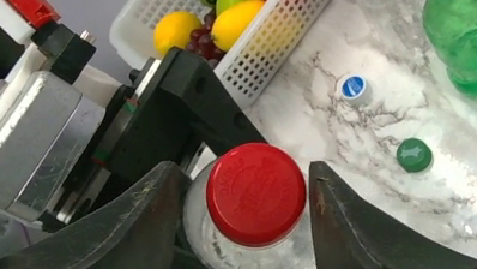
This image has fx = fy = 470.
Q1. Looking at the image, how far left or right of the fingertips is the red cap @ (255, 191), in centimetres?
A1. 0.4 cm to the right

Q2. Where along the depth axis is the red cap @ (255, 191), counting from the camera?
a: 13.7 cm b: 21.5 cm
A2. a

